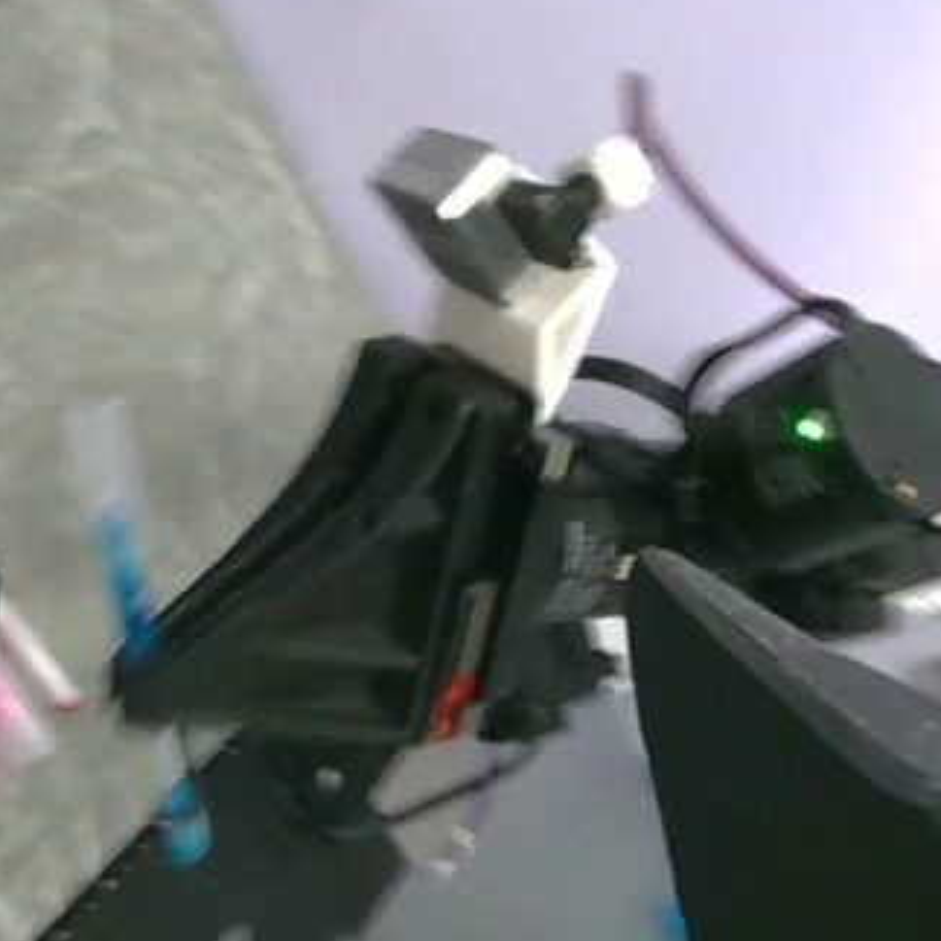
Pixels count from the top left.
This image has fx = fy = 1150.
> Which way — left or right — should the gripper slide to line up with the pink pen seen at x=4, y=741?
Left.
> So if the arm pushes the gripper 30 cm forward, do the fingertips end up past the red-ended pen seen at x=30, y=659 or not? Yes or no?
Yes.
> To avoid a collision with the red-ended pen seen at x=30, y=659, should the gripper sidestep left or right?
Right.
